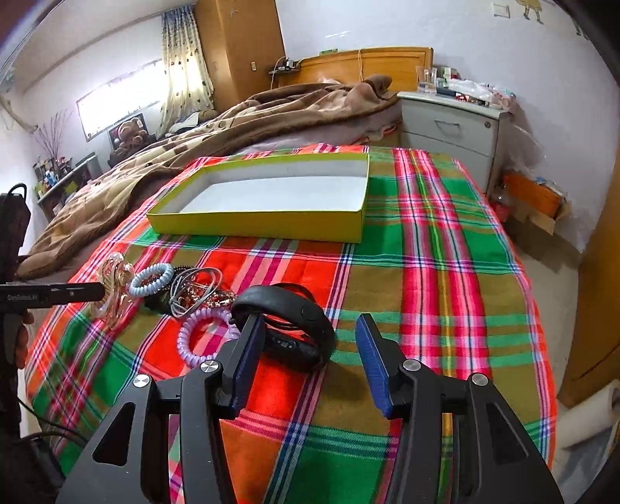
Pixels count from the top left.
please estimate depth for pixel <401, 260> Around 185 millimetres.
Pixel <457, 291> is how far from the camera? Around 155 millimetres.
What distance is pixel <138, 201> from the camera at? Around 511 millimetres.
camera to pixel <331, 285> distance pls Around 179 millimetres.
What's farther from the viewpoint: pixel <450, 404> or pixel <264, 346>? Pixel <264, 346>.
Guess how far pixel <245, 232> is from the lens. Around 234 millimetres.
